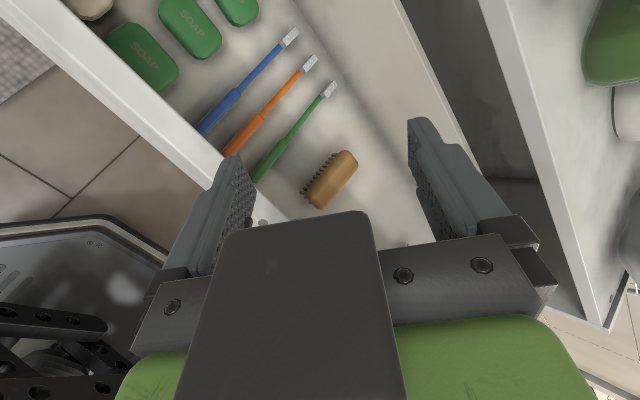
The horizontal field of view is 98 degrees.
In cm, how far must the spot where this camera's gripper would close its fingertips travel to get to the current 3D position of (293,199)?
23.6

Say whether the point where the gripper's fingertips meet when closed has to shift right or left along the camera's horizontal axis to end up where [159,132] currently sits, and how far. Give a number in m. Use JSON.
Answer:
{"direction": "left", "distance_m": 0.099}

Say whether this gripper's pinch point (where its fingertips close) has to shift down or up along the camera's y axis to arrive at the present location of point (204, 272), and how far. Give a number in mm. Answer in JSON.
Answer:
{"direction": "down", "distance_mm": 49}

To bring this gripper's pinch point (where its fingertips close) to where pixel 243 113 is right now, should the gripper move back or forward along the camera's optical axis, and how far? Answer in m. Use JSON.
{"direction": "forward", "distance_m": 0.182}

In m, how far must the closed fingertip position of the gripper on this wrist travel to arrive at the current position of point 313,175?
0.244

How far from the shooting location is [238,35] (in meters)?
0.325

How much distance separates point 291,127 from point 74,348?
543 mm

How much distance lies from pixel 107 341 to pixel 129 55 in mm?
601

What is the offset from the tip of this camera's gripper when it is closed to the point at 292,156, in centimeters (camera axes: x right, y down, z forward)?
(-4.0, -3.6, 22.3)

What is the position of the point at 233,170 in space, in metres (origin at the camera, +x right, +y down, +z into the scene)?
(-0.044, -0.015, 0.143)

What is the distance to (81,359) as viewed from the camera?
1.606 ft

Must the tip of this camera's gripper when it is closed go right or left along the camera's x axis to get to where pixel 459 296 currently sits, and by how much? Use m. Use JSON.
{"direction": "right", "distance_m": 0.027}

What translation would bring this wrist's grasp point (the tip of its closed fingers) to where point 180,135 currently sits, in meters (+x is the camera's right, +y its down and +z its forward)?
(-0.089, -0.017, 0.017)

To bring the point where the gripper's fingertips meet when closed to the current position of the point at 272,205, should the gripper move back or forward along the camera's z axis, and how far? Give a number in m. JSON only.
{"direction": "forward", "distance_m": 0.055}

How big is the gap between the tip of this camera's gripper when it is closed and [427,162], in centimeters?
6.0

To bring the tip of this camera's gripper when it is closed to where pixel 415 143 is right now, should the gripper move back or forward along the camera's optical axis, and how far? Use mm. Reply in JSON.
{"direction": "back", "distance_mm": 24}

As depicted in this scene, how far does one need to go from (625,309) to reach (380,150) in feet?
3.483

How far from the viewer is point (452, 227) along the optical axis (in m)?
0.091

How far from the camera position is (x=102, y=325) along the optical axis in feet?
1.752

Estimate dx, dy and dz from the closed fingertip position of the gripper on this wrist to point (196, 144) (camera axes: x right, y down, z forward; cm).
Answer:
(-8.2, -1.3, 2.2)
